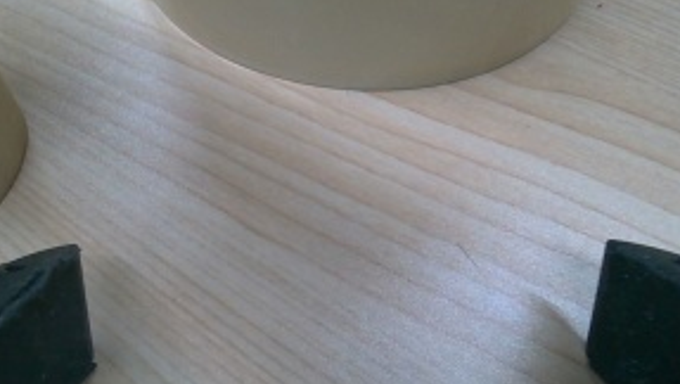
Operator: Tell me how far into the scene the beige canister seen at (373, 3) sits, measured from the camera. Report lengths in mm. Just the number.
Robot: 107
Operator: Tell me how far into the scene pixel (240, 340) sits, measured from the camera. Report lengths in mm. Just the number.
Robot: 94
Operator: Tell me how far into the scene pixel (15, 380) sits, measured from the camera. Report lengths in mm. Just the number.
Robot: 57
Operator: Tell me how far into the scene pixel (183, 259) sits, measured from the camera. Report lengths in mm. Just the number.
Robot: 101
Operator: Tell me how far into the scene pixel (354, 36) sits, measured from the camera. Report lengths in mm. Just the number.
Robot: 113
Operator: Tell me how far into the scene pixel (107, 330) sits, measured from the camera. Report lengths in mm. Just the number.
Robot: 92
